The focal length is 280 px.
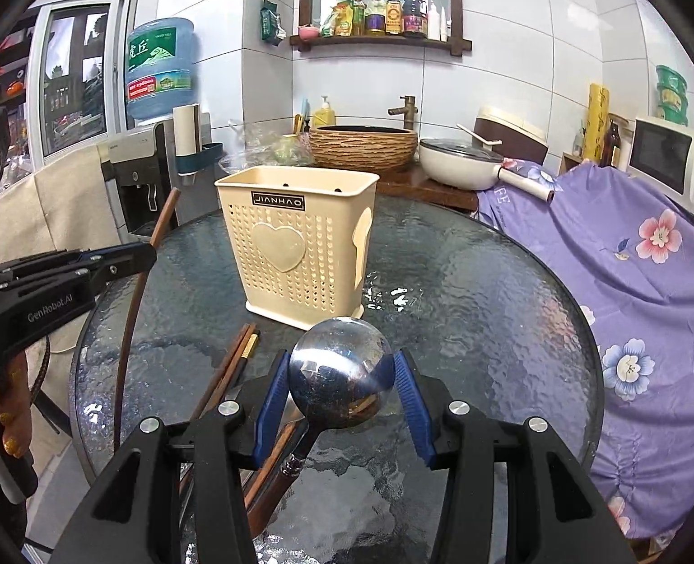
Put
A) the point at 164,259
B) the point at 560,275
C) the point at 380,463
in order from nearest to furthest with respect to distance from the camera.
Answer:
the point at 380,463 → the point at 164,259 → the point at 560,275

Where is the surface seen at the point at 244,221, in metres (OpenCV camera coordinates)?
(-0.095, -0.056, 0.241)

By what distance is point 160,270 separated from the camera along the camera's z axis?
15.24 inches

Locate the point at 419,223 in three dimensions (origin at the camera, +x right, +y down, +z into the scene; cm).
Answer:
(14.8, -11.9, 54.4)

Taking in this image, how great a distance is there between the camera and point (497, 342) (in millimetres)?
282

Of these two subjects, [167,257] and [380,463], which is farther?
[167,257]

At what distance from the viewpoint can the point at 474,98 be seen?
2.931 feet

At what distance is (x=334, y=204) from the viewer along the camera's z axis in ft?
0.648

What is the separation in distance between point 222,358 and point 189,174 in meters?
0.753

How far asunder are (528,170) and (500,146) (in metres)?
0.176

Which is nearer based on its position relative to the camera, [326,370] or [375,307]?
[326,370]

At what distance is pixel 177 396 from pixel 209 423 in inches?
8.05

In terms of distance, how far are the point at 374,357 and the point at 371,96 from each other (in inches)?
48.20

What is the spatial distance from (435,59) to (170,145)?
107.0cm

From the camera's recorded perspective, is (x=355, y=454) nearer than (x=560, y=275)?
Yes

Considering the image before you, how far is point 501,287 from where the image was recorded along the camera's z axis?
369 millimetres

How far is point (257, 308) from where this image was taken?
1.029 feet

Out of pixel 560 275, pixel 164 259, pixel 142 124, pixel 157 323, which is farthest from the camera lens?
pixel 142 124

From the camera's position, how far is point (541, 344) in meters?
0.274

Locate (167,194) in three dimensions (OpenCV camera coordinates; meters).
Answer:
(-0.592, -0.292, 0.750)

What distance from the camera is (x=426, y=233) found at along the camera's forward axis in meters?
0.505

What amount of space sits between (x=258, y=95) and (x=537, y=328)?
1.107m

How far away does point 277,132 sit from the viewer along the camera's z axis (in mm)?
1044
